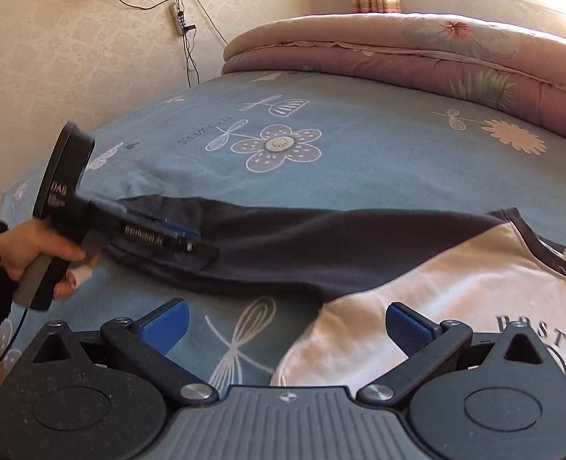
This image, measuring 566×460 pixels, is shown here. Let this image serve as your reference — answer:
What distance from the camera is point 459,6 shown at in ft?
4.816

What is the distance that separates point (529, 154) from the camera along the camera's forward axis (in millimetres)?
414

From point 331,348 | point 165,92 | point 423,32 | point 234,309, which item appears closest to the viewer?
point 331,348

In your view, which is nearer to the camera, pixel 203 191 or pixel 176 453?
pixel 176 453

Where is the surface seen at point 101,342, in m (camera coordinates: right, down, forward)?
(-0.054, 0.033, 0.075)

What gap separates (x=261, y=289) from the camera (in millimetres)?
285

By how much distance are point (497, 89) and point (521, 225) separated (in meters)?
0.480

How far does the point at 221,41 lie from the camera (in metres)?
1.627

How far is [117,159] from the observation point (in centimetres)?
62.4

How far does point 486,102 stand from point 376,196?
50.5 cm

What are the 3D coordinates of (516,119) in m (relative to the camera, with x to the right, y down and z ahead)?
(0.541, -0.259, 0.529)

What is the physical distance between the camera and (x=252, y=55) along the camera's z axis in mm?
1080

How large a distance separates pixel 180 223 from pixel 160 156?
0.260 metres

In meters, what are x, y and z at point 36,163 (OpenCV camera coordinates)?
(-1.212, -0.328, 1.128)

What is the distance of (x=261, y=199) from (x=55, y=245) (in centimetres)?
26.3

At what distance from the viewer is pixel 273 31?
3.239 feet

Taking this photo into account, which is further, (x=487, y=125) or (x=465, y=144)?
(x=487, y=125)

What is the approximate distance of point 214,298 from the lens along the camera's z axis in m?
0.291

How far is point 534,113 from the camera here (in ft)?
1.614

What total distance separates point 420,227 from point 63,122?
1588 millimetres

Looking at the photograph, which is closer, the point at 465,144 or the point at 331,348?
the point at 331,348

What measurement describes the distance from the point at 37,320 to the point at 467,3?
8.526ft

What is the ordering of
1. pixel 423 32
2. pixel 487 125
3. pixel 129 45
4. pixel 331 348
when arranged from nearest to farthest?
pixel 331 348
pixel 487 125
pixel 423 32
pixel 129 45
